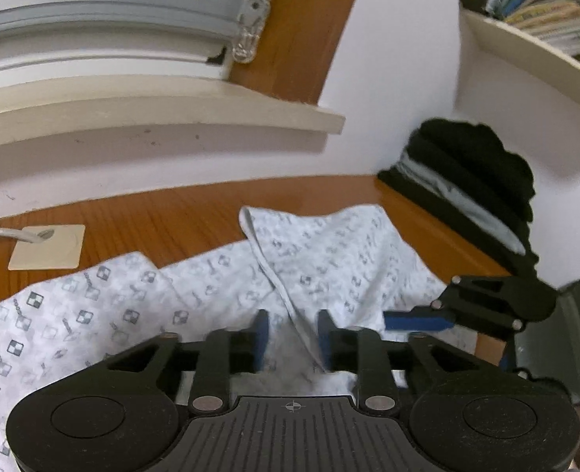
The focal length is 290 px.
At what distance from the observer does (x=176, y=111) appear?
227mm

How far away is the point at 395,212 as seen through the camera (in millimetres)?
463

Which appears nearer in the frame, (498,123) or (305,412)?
(305,412)

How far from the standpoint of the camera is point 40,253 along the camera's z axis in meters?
0.175

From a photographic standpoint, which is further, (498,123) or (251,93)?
(498,123)

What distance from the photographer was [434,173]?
57.8 centimetres

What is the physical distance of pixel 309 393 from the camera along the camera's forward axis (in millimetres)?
162

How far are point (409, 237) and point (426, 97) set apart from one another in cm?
37.4

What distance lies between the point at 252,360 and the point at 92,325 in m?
0.116

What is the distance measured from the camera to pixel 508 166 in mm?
518

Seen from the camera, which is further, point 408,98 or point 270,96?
point 408,98

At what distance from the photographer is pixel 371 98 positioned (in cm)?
44.7

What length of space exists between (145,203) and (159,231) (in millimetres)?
49

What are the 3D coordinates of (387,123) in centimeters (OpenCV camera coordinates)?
(18.6, -21.8, 52.2)

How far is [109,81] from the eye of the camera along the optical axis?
0.225 meters

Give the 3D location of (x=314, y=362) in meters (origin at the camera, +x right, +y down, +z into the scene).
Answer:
(0.016, 0.083, 0.183)

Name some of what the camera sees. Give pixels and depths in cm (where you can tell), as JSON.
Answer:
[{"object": "windowsill", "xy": [149, 110], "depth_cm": 20.9}, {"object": "white patterned garment", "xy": [326, 259], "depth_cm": 27.0}, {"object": "cream cable plate", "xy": [47, 247]}, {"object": "wooden table", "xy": [161, 220], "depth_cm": 26.2}]
